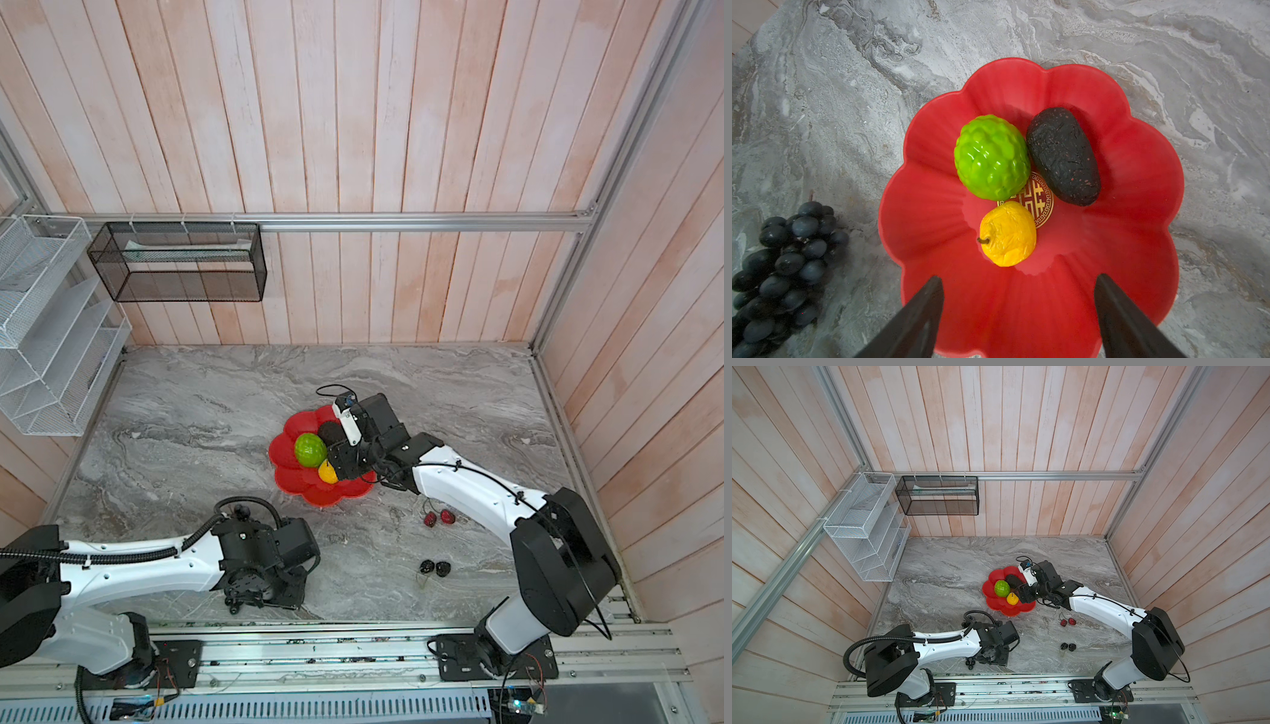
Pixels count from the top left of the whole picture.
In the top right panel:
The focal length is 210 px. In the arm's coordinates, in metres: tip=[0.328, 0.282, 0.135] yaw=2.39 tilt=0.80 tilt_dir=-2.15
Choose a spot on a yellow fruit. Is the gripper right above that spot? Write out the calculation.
Yellow fruit: pixel (1007, 234)
Where the gripper would land: (1035, 261)
Gap right in the picture: about -0.018 m
Gap up in the picture: about 0.023 m
Picture right, in the arm's axes = (cos(yaw), sin(yaw)) = (cos(2.39), sin(2.39)) = (-0.731, 0.683)
Picture up, in the arm's axes = (-sin(yaw), cos(yaw)) = (-0.683, -0.731)
Move = gap right * picture right + gap up * picture up = -0.018 * (-0.731, 0.683) + 0.023 * (-0.683, -0.731) = (-0.003, -0.029) m
Goal = tip + move = (0.328, 0.282) + (-0.003, -0.029) = (0.325, 0.253) m
Distance to move = sqrt((-0.003)^2 + (-0.029)^2) = 0.029 m
Lined up (within 0.02 m)? 0.029 >= 0.02, so no
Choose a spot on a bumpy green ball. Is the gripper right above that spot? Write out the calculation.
Bumpy green ball: pixel (991, 157)
Where the gripper would land: (1035, 261)
Gap right in the picture: about -0.028 m
Gap up in the picture: about 0.078 m
Picture right, in the arm's axes = (cos(yaw), sin(yaw)) = (cos(2.39), sin(2.39)) = (-0.731, 0.683)
Picture up, in the arm's axes = (-sin(yaw), cos(yaw)) = (-0.683, -0.731)
Move = gap right * picture right + gap up * picture up = -0.028 * (-0.731, 0.683) + 0.078 * (-0.683, -0.731) = (-0.033, -0.076) m
Goal = tip + move = (0.328, 0.282) + (-0.033, -0.076) = (0.295, 0.206) m
Distance to move = sqrt((-0.033)^2 + (-0.076)^2) = 0.083 m
Lined up (within 0.02 m)? 0.083 >= 0.02, so no
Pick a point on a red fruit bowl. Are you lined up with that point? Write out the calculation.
Red fruit bowl: pixel (1120, 178)
Where the gripper would land: (1035, 261)
Gap right in the picture: about 0.084 m
Gap up in the picture: about 0.070 m
Picture right, in the arm's axes = (cos(yaw), sin(yaw)) = (cos(2.39), sin(2.39)) = (-0.731, 0.683)
Picture up, in the arm's axes = (-sin(yaw), cos(yaw)) = (-0.683, -0.731)
Move = gap right * picture right + gap up * picture up = 0.084 * (-0.731, 0.683) + 0.070 * (-0.683, -0.731) = (-0.109, 0.006) m
Goal = tip + move = (0.328, 0.282) + (-0.109, 0.006) = (0.219, 0.288) m
Distance to move = sqrt((-0.109)^2 + 0.006^2) = 0.109 m
Lined up (within 0.02 m)? 0.109 >= 0.02, so no
